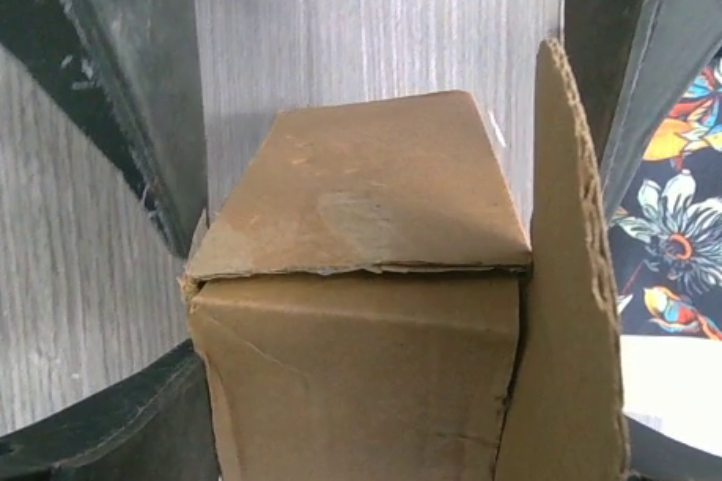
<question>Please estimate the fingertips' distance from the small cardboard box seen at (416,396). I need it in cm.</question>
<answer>4.2</answer>
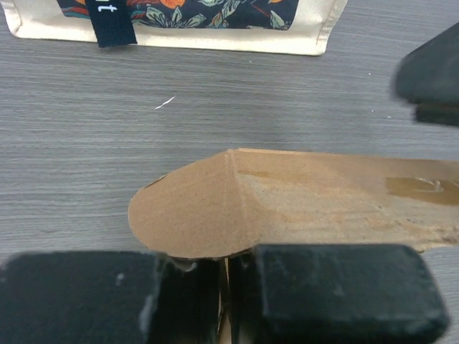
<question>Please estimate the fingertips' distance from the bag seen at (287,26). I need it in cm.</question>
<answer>25.0</answer>
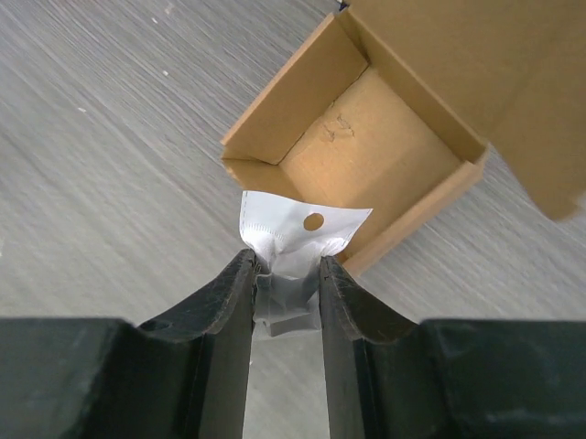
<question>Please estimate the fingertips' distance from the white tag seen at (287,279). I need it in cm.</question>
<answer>1.0</answer>
